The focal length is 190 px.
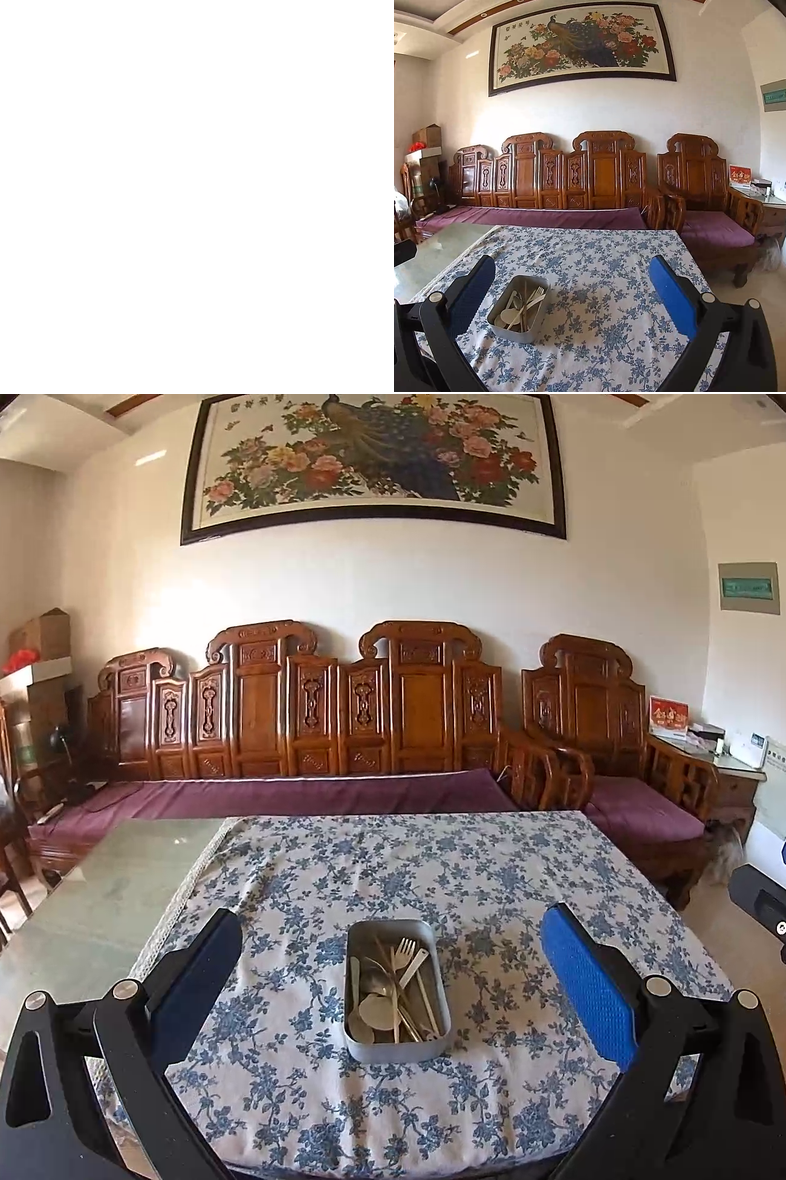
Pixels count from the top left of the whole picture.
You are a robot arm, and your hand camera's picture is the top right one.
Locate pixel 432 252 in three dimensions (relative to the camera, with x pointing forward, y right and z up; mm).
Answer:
(662, -770, -273)

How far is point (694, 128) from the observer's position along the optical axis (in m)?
1.452

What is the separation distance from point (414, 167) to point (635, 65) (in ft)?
8.199

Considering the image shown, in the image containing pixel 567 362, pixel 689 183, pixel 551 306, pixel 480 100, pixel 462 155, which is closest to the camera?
pixel 567 362

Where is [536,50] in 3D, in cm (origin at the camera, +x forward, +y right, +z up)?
(139.9, -47.6, 143.0)

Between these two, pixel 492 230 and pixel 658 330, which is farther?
pixel 492 230

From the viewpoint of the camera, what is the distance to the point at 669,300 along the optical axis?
0.087 metres

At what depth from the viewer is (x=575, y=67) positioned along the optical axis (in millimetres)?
1426

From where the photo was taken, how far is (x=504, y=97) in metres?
1.576

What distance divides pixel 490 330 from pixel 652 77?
1.921 metres

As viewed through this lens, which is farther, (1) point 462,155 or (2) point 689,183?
(1) point 462,155

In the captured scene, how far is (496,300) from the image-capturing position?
461 mm

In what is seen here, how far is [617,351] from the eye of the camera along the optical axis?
322mm

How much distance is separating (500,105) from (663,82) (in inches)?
61.77

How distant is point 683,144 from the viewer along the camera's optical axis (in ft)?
4.807

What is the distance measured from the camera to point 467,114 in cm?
165.0

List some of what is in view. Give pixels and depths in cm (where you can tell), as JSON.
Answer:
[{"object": "side cabinet", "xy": [772, 209]}, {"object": "utensils", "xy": [518, 306], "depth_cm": 42.9}]

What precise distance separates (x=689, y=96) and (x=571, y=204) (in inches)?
58.10
